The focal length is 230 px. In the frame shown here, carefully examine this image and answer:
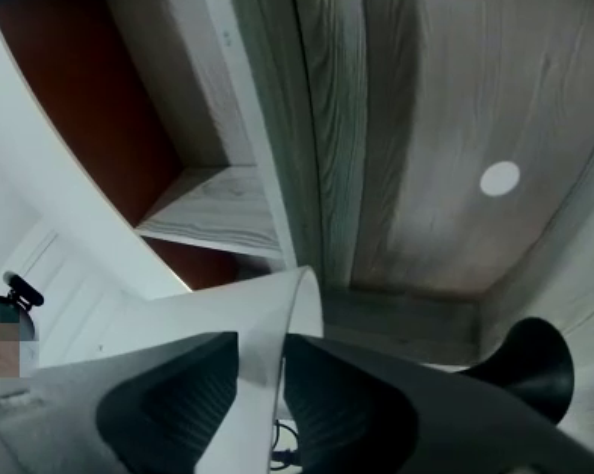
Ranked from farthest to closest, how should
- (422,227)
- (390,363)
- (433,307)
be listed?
(433,307)
(422,227)
(390,363)

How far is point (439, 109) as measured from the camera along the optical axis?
0.606 feet

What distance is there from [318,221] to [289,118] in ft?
0.58

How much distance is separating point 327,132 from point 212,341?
0.21 m

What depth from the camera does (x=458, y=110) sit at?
0.590ft

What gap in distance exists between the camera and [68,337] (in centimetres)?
121.1

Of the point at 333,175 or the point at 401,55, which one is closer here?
the point at 401,55

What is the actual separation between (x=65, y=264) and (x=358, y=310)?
6.575ft

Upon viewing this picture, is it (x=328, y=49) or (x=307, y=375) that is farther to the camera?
(x=328, y=49)

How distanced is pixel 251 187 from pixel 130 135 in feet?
0.56

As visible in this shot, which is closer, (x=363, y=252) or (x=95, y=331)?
(x=363, y=252)

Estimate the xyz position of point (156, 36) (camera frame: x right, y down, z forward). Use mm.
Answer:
(-149, -223, 167)

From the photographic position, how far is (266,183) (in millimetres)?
139

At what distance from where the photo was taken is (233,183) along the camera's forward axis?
274 millimetres

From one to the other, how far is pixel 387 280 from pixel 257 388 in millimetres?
383

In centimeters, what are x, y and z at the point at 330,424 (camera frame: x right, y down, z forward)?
(1.6, 7.9, 8.3)

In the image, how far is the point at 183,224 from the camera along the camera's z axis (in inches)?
9.46

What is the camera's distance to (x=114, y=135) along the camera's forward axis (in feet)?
0.65

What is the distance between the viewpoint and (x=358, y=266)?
420 mm

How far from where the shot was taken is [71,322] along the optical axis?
49.17 inches

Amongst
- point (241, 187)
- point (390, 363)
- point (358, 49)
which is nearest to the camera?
point (390, 363)

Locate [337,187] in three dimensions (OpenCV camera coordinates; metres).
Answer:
(0.050, -0.059, 0.275)

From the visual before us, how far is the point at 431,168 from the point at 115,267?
4.991ft
